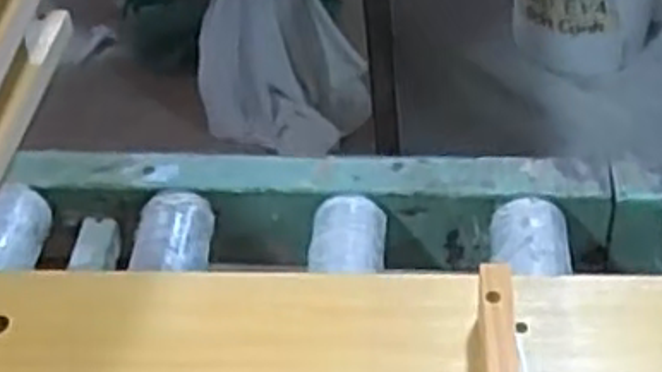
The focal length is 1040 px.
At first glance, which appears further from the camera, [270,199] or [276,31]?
[276,31]

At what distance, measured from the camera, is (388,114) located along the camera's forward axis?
1.619 meters

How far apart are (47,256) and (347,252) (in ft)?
0.907

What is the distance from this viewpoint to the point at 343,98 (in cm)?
177.9

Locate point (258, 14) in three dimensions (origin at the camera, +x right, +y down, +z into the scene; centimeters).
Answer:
(-11.3, -26.7, 162.0)

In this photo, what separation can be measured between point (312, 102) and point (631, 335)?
1046mm

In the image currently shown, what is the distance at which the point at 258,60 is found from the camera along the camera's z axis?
5.446 ft

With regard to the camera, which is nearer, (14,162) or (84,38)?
(14,162)

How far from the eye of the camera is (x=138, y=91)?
195.4 centimetres

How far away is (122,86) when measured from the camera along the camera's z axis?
6.394 feet

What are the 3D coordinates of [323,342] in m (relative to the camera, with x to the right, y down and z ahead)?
(-0.006, 0.110, 0.739)

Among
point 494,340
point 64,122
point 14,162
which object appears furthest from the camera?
point 64,122

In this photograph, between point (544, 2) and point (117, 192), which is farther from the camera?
point (544, 2)

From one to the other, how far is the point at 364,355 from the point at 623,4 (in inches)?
55.48

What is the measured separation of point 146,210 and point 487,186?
0.291 m

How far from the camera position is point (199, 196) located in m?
0.898

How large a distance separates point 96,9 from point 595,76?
0.973 metres

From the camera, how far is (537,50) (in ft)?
6.814

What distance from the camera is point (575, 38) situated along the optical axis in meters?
2.044

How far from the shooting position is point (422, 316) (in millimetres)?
747

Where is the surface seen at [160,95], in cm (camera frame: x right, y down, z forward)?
(-31.7, -16.9, 192.9)

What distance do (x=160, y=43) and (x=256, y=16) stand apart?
1.135 feet

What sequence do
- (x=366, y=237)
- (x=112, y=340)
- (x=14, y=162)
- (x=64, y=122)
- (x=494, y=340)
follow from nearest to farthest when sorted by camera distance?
(x=494, y=340), (x=112, y=340), (x=366, y=237), (x=14, y=162), (x=64, y=122)
